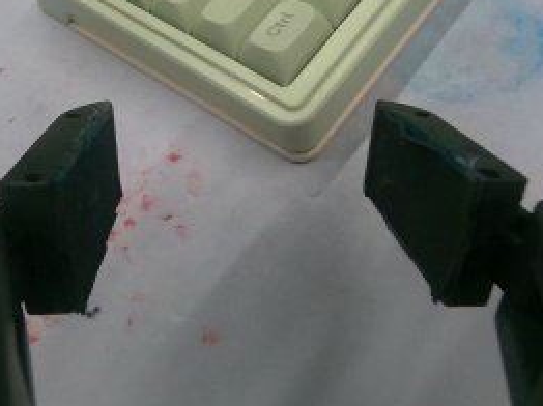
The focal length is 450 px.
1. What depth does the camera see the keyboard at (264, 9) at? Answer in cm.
13cm
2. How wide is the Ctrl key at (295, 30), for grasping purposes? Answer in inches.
1in
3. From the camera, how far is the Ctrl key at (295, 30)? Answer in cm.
12cm
